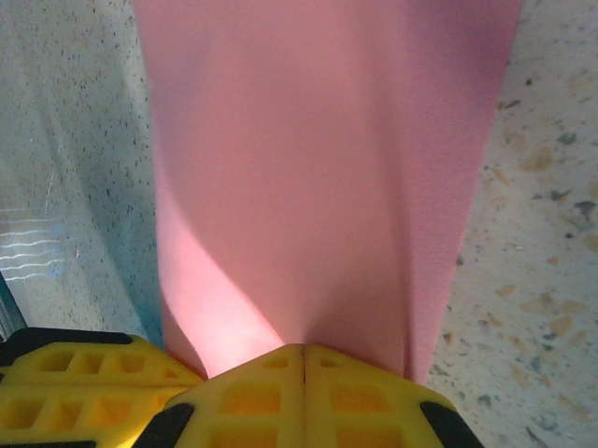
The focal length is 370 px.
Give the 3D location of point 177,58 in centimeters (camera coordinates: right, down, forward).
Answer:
(-4.0, -5.6, 11.9)

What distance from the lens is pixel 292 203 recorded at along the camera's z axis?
0.298ft

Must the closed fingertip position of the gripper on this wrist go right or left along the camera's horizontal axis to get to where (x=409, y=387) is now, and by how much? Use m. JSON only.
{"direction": "right", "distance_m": 0.019}

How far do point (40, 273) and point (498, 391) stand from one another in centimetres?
34.9

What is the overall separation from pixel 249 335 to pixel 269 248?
3.0 cm

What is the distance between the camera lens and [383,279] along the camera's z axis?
7.7cm

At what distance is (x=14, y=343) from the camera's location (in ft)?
0.409

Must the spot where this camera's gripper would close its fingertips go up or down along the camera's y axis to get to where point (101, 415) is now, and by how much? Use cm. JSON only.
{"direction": "down", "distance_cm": 2.2}

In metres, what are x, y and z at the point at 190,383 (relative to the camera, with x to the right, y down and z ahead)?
(-0.038, 0.054, 0.125)

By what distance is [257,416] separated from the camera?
0.060 meters

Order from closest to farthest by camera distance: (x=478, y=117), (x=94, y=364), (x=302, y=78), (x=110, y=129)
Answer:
(x=478, y=117), (x=302, y=78), (x=94, y=364), (x=110, y=129)

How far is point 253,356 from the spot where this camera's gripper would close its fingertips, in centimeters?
2.4

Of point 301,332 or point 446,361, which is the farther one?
point 301,332

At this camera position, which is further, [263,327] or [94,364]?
[94,364]

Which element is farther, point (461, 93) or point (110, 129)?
point (110, 129)

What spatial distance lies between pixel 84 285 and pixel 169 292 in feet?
0.375

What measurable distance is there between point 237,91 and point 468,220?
0.068 m

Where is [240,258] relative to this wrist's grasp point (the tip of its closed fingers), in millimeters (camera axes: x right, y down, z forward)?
(-19, -26, 15)

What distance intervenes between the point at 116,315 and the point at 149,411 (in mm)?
95

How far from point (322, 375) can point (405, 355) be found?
0.018 meters

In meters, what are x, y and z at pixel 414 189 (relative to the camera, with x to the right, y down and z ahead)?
(0.022, -0.007, 0.070)

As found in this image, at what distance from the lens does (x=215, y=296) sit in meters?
0.120

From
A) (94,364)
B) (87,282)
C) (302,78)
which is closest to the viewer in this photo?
(302,78)

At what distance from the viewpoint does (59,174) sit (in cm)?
23.7

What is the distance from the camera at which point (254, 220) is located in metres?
0.102

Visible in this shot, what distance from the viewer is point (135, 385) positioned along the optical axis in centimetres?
11.8

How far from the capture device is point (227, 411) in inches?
2.63
